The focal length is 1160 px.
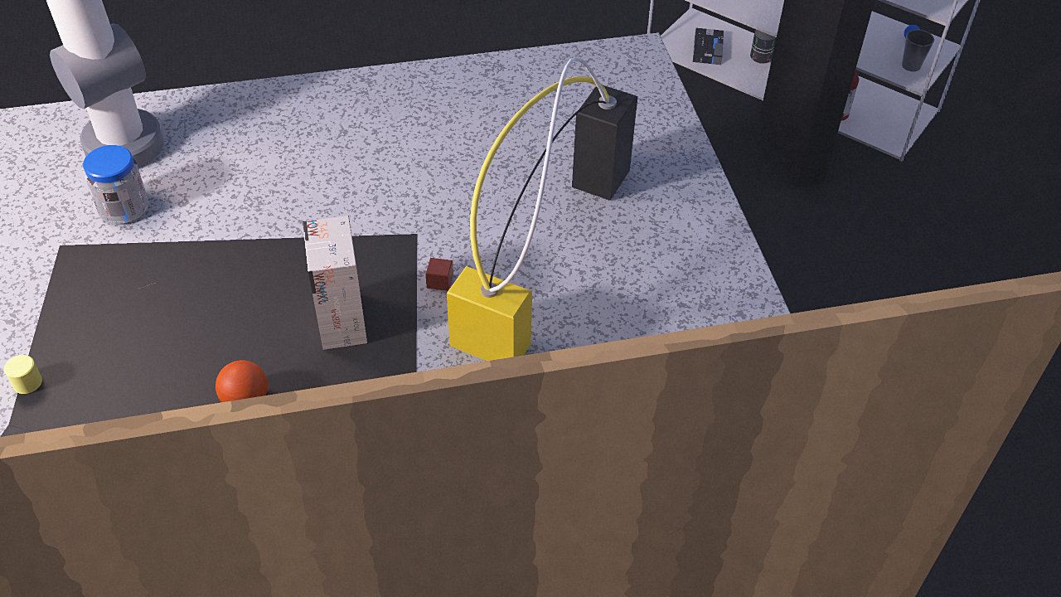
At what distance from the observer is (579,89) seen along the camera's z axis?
1992 millimetres

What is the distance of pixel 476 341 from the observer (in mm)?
1577

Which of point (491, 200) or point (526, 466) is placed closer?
point (526, 466)

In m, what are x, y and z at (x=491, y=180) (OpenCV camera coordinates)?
(-0.061, -0.187, 1.840)

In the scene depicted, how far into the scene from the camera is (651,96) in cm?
198.3

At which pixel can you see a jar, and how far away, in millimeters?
(115, 184), 1701 millimeters

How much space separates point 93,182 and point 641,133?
86.0 cm

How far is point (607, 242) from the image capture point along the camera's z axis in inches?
69.04

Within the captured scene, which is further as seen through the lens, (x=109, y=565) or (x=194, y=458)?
(x=109, y=565)

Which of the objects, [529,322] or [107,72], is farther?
[107,72]

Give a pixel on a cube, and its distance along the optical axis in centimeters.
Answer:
[439,274], 166.1 centimeters

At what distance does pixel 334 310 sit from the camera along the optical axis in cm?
155.2

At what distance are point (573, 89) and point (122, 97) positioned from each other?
73.3 centimetres

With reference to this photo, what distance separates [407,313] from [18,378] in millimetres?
520

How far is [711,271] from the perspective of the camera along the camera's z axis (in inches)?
67.63

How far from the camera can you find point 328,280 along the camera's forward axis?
1.506 meters

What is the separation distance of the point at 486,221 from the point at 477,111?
0.859 feet

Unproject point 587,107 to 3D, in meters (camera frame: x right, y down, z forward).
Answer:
(0.084, -0.284, 1.723)

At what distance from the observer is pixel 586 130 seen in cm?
173.1
